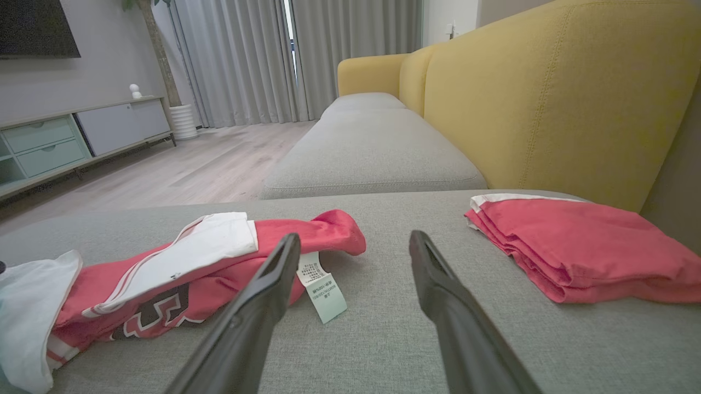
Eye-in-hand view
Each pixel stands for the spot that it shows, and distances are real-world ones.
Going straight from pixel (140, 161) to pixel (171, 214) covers 2463 millimeters.
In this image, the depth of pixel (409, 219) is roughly 355 millimeters.
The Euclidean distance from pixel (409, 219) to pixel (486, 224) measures 91 millimeters.
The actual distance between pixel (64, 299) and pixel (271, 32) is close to 3759 millimeters.
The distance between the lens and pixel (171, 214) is 433 millimeters.
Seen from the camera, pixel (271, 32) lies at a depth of 3131 millimeters.
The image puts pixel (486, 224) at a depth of 306 millimeters.
